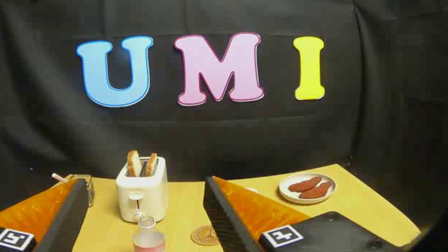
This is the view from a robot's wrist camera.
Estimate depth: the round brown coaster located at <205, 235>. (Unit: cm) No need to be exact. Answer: 56cm
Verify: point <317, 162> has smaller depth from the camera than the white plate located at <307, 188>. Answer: no
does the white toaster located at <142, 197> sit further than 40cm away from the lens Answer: yes
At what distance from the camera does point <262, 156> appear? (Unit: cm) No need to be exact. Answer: 104cm
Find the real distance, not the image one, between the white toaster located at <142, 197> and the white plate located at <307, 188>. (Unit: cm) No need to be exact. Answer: 53cm
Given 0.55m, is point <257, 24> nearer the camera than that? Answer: no
